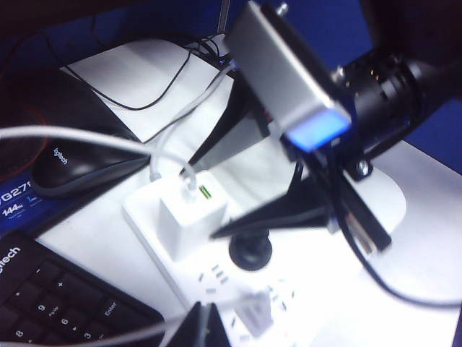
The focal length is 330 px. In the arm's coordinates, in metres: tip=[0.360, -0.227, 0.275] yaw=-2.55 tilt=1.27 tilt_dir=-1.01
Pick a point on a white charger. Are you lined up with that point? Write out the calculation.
White charger: pixel (189, 214)
Where the gripper would land if lowered straight down: below the picture
Error right in the picture ≈ -0.015 m
Error up in the picture ≈ 0.105 m
Picture right, in the arm's axes = (cos(yaw), sin(yaw)) = (cos(-2.55), sin(-2.55)) = (-0.830, -0.558)
Picture up, in the arm's axes = (-sin(yaw), cos(yaw)) = (0.558, -0.830)
Move = error right × picture right + error up × picture up = -0.015 × (-0.830, -0.558) + 0.105 × (0.558, -0.830) = (0.071, -0.079) m
Target = tip + move = (0.360, -0.227) + (0.071, -0.079) = (0.431, -0.306) m
Length of the move = √(0.071² + (-0.079)²) = 0.106 m
Lined up (within 0.02 m)? 0.106 ≥ 0.02, so no
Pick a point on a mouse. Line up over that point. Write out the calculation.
Mouse: pixel (80, 168)
Where the gripper would land if lowered straight down: below the picture
Error right in the picture ≈ -0.119 m
Error up in the picture ≈ 0.169 m
Picture right, in the arm's axes = (cos(yaw), sin(yaw)) = (cos(-2.55), sin(-2.55)) = (-0.830, -0.558)
Picture up, in the arm's axes = (-sin(yaw), cos(yaw)) = (0.558, -0.830)
Move = error right × picture right + error up × picture up = -0.119 × (-0.830, -0.558) + 0.169 × (0.558, -0.830) = (0.193, -0.074) m
Target = tip + move = (0.360, -0.227) + (0.193, -0.074) = (0.553, -0.301) m
Length of the move = √(0.193² + (-0.074)²) = 0.207 m
Lined up to begin with (within 0.02 m)? 0.207 ≥ 0.02, so no
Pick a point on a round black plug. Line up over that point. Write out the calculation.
Round black plug: pixel (250, 251)
Where the gripper would land if lowered straight down: below the picture
Error right in the picture ≈ 0.039 m
Error up in the picture ≈ 0.108 m
Picture right, in the arm's axes = (cos(yaw), sin(yaw)) = (cos(-2.55), sin(-2.55)) = (-0.830, -0.558)
Picture up, in the arm's axes = (-sin(yaw), cos(yaw)) = (0.558, -0.830)
Move = error right × picture right + error up × picture up = 0.039 × (-0.830, -0.558) + 0.108 × (0.558, -0.830) = (0.028, -0.111) m
Target = tip + move = (0.360, -0.227) + (0.028, -0.111) = (0.388, -0.338) m
Length of the move = √(0.028² + (-0.111)²) = 0.114 m
Lined up to begin with (within 0.02 m)? 0.114 ≥ 0.02, so no
